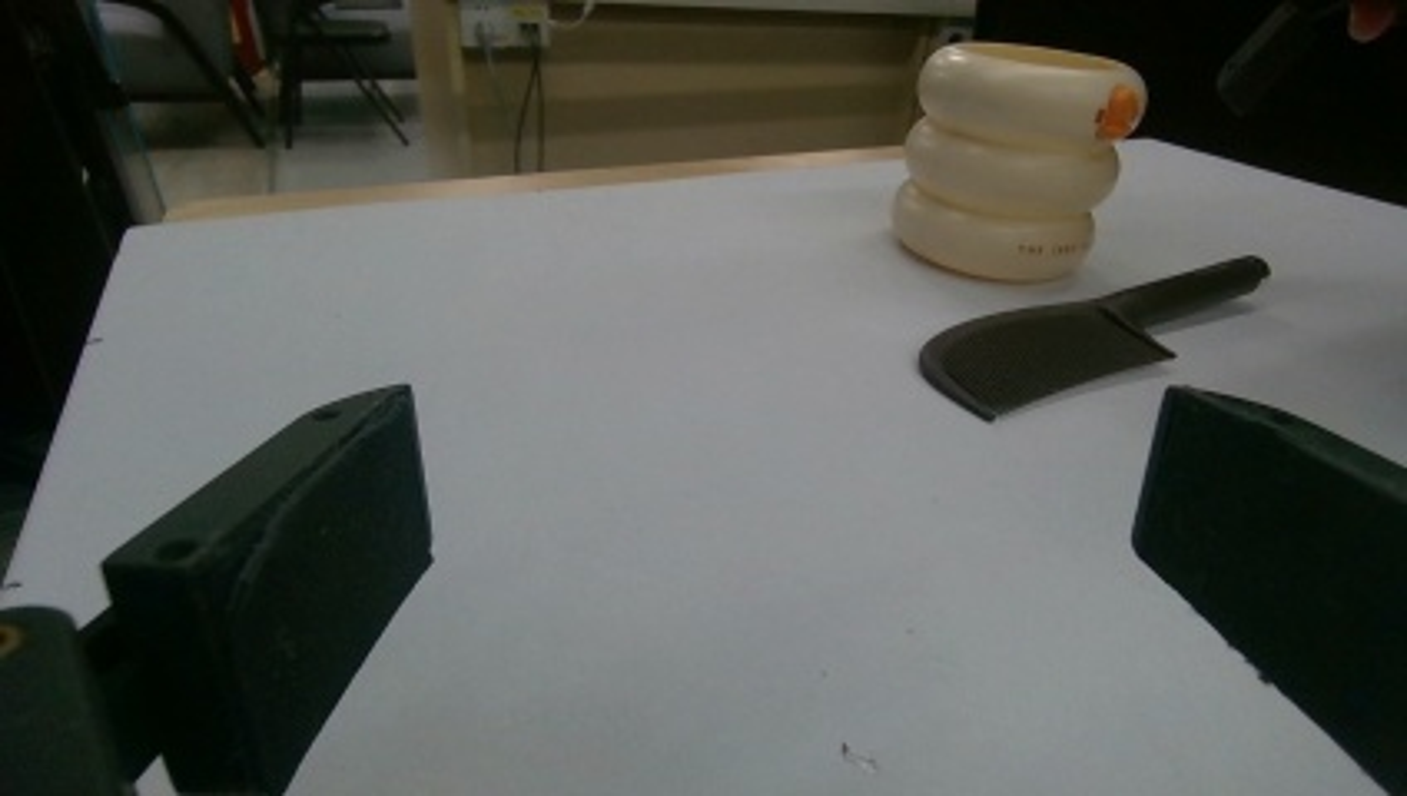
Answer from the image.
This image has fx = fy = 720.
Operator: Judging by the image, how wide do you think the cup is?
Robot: 9.5 centimetres.
